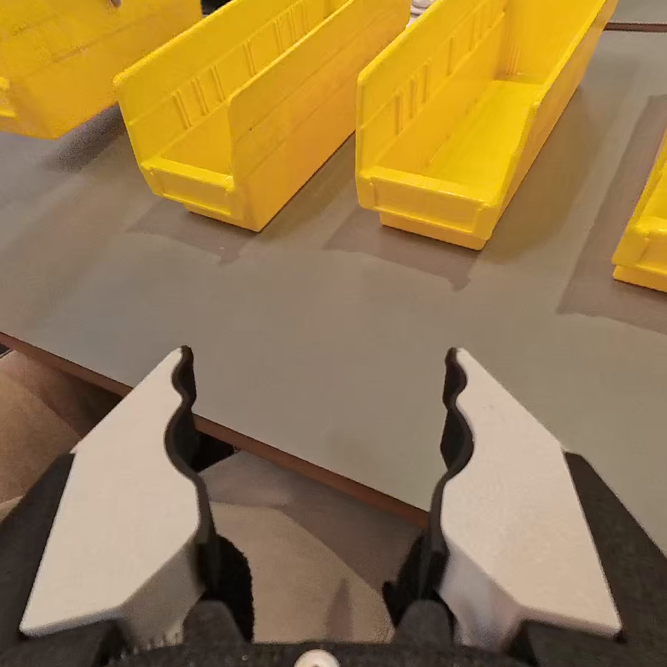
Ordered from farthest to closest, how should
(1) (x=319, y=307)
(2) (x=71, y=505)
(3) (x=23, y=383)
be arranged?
1. (3) (x=23, y=383)
2. (1) (x=319, y=307)
3. (2) (x=71, y=505)

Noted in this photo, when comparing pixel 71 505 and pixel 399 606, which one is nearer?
pixel 71 505

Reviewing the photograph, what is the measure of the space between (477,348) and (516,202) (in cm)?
14.8

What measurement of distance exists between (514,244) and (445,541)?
0.290m

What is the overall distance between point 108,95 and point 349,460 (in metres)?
0.443

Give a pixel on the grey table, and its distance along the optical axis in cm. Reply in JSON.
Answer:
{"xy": [311, 322], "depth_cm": 29.0}

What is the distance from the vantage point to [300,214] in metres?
0.367

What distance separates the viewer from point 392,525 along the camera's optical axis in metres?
0.232

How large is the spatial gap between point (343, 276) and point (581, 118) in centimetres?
27.7

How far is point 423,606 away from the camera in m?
0.055

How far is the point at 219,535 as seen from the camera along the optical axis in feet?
0.811

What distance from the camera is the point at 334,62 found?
357 mm

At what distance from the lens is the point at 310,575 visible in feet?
0.747

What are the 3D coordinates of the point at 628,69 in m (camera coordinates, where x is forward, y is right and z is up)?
(0.458, 0.287, 0.251)

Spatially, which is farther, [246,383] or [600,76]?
[600,76]

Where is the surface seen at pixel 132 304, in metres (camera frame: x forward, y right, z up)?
(0.318, -0.153, 0.019)

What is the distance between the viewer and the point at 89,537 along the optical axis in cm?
6.5

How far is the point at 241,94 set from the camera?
0.910 ft
